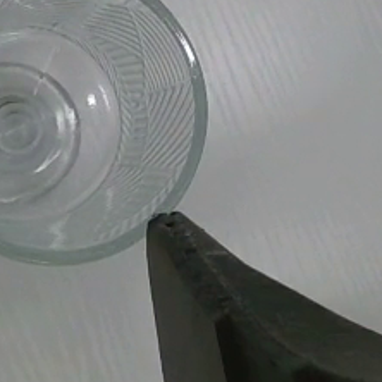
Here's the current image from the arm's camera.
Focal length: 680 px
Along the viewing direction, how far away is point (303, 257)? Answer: Around 29.3 centimetres
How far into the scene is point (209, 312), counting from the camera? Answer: Around 10.1 centimetres
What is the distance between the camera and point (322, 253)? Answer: Around 29.6 centimetres
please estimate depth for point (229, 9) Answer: Around 28.0 centimetres
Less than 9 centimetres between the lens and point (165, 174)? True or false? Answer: False
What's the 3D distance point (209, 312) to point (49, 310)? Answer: Around 16.7 centimetres
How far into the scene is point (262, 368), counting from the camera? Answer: Around 7.9 centimetres
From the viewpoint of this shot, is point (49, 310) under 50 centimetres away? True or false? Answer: True
